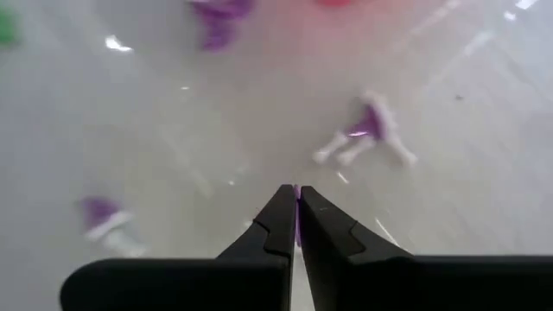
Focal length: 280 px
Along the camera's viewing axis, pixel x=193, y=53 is nineteen centimetres out.
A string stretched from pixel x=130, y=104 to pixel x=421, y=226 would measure twenty centimetres.
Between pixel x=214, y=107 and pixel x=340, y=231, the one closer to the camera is pixel x=340, y=231.
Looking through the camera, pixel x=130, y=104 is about nineteen centimetres away.
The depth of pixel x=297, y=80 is eighteen centimetres.
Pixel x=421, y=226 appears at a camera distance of eighteen centimetres.
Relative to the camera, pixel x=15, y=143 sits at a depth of nineteen centimetres.
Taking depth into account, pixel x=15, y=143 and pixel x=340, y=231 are twenty-two centimetres apart.
